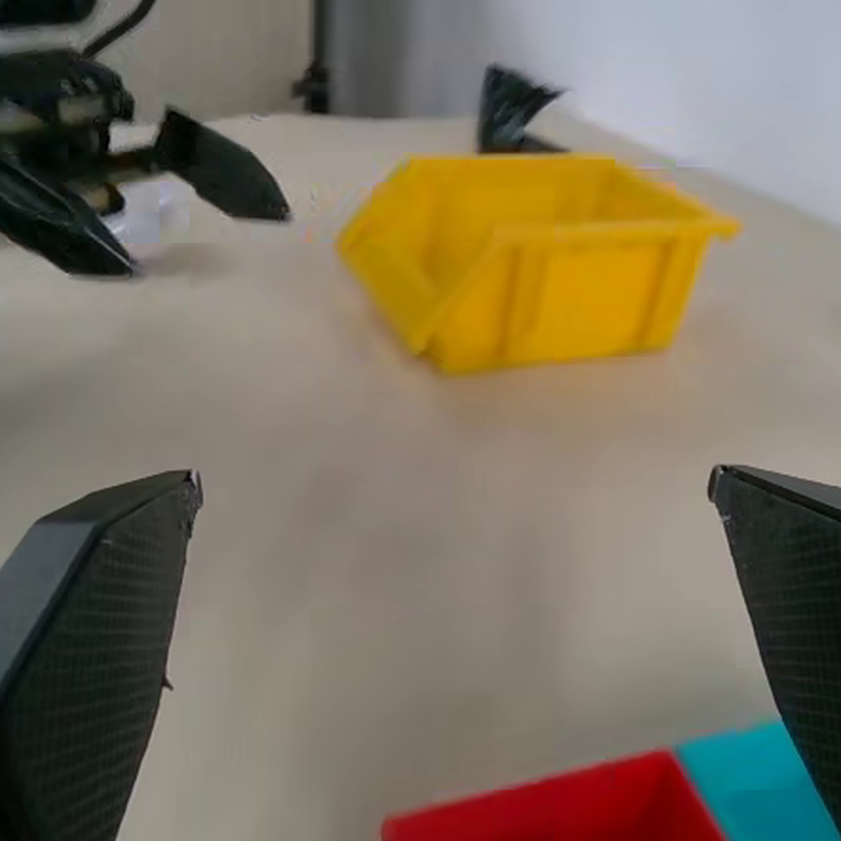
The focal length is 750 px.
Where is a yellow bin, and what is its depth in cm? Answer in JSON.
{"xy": [502, 261], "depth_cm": 34.3}
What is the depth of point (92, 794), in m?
0.067
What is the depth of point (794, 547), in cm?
8.2
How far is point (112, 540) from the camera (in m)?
0.073
